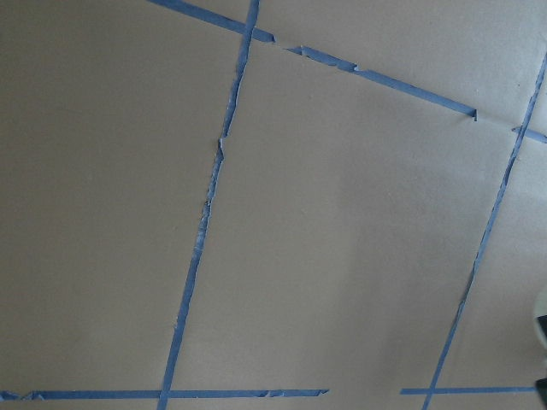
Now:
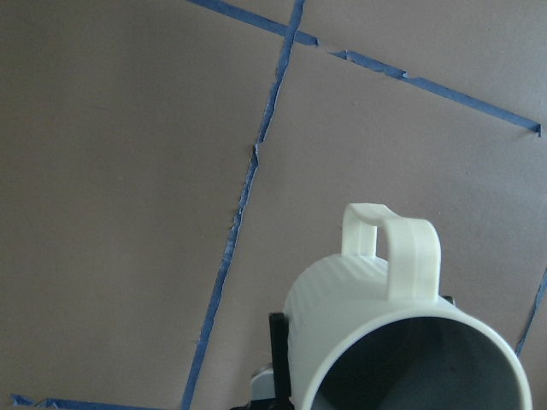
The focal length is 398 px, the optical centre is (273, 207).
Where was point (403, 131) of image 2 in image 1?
[356, 121]
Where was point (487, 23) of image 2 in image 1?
[429, 17]
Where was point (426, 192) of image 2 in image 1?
[377, 176]
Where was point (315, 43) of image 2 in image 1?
[272, 40]
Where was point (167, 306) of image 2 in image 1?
[144, 295]
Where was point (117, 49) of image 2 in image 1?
[79, 52]
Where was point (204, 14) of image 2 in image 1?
[164, 15]
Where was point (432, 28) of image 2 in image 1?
[379, 23]
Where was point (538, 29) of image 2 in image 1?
[473, 22]
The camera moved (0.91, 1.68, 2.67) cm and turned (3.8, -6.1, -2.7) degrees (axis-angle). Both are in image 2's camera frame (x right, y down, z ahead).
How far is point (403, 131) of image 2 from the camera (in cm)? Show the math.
Match in image 1: (356, 121)
Lens distortion: small
Without the rotation = (356, 121) rotated by (-3.8, 6.1, 2.7) degrees = (404, 151)
Parallax in y = 151 - 131 = 20 px
Pixels from centre = 151 - 207 = -56 px
Depth = (focal length * move down - pixels from centre * move ahead) / parallax = (398 * 1.68 - (-56) * 2.67) / 20 = (668.64 - (-149.52)) / 20 = 818.16 / 20 = 40.9 cm
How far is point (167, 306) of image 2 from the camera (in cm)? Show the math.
Match in image 1: (144, 295)
Lens distortion: small
Without the rotation = (144, 295) rotated by (-3.8, 6.1, 2.7) degrees = (183, 315)
Parallax in x = 183 - 167 = 16 px
Pixels from centre = 183 - 273 = -90 px
Depth = (focal length * move right - pixels from centre * move ahead) / parallax = (398 * 0.91 - (-90) * 2.67) / 16 = (362.18 - (-240.3)) / 16 = 602.48 / 16 = 37.7 cm
